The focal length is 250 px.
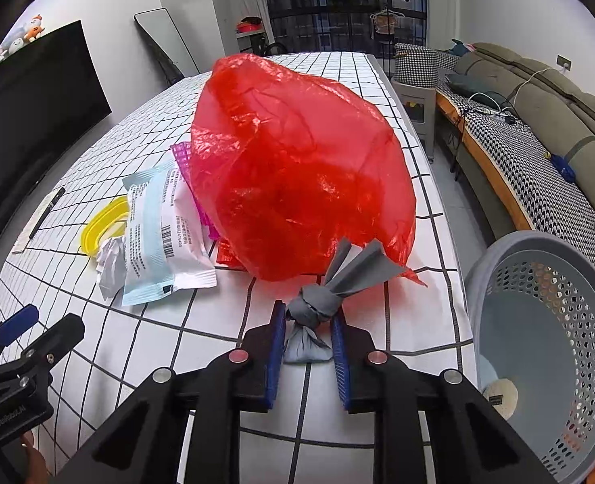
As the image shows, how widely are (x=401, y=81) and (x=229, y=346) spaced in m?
1.59

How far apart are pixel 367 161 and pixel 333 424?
11.5cm

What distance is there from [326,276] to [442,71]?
109.53 inches

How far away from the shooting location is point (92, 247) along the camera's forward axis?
192 millimetres

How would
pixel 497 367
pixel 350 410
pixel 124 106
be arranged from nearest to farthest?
pixel 350 410 < pixel 497 367 < pixel 124 106

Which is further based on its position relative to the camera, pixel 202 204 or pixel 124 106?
pixel 124 106

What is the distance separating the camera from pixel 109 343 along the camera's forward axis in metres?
0.13

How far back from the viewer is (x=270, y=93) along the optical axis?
0.243ft

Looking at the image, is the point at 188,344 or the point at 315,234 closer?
the point at 315,234

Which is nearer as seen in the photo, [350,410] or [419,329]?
[350,410]

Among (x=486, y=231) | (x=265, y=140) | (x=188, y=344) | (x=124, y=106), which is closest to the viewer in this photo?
(x=265, y=140)

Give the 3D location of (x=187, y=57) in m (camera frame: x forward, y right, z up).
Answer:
(1.680, -1.044, 1.747)

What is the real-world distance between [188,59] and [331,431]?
2.65 metres

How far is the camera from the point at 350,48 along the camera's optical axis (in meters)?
2.71

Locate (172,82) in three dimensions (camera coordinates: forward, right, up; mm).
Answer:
(1716, -1158, 1467)

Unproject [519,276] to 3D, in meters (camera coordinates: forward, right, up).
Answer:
(0.199, 0.257, -0.036)

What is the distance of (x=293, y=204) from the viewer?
0.315ft

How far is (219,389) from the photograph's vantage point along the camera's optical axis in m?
0.06

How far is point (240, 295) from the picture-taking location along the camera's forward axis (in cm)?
14.3

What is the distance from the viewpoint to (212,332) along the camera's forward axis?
0.13 meters

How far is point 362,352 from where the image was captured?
0.263ft

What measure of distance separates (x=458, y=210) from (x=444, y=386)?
1.36 meters

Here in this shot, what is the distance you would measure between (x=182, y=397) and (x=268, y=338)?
0.131 ft
